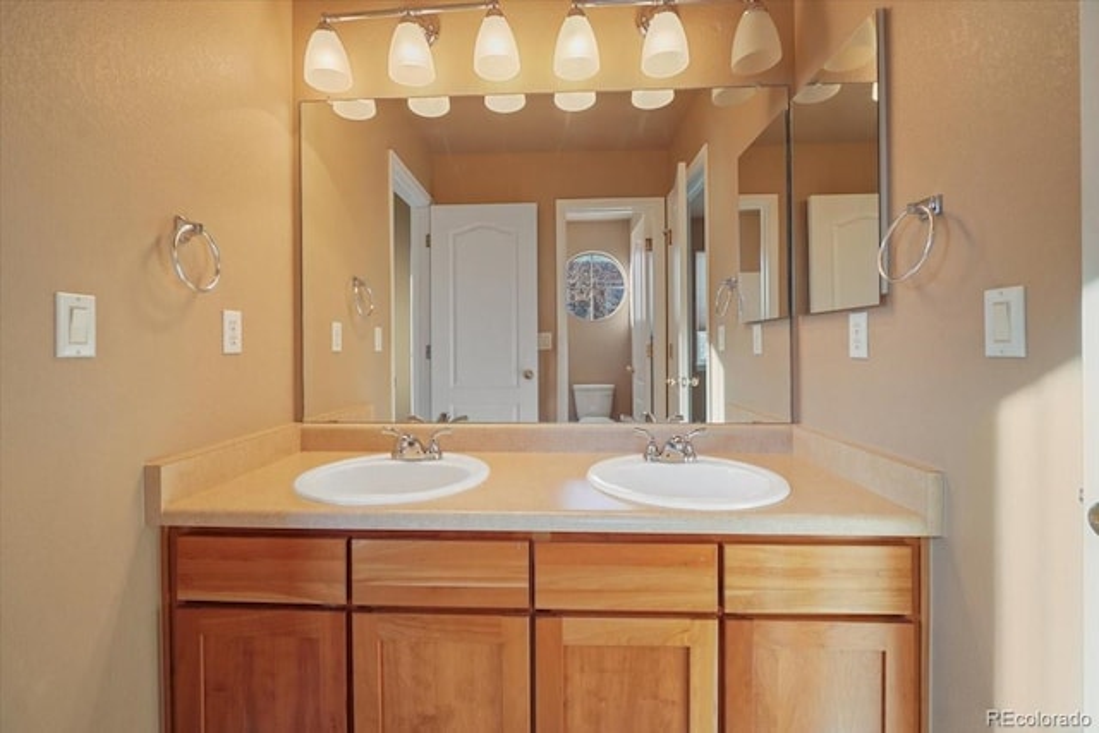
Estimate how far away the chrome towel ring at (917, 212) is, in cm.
106.5
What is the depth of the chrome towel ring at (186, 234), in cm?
122.9
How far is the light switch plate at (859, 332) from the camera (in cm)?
131.0
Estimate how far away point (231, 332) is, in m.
1.418
